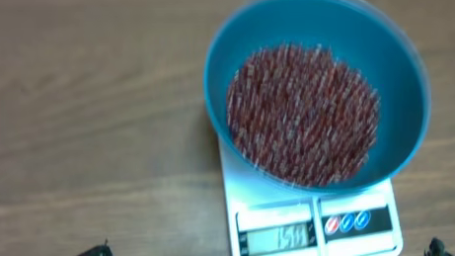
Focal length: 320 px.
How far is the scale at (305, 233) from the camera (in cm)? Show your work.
Real size ≈ 15.4 cm
Edges: (228, 215), (393, 194)
Size in pixels = √((393 - 228)² + (215 - 194)²) = 166 px
Depth = focal length · real size / size in pixels = 320 · 15.4 / 166 = 29.7 cm
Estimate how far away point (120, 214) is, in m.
0.279
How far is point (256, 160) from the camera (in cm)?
25.9
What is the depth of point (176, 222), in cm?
28.4
